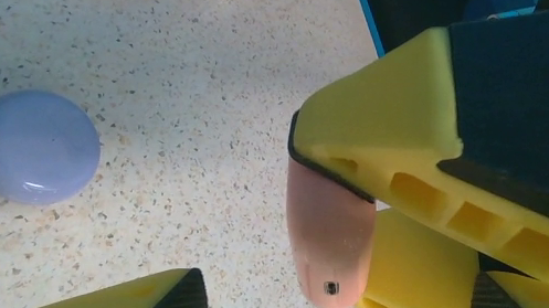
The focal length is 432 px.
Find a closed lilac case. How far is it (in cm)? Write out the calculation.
Location: (35, 144)
Edge pixels: (39, 90), (39, 204)
Size in the image = 204 − 90 = 114 px
Physical size ≈ 4.8 cm
Distance from the camera = focal length × physical size ÷ size in the image = 432 × 4.8 ÷ 114 = 18.2 cm
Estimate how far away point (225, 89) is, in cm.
32.1
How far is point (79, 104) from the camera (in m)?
0.216
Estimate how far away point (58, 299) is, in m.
0.179
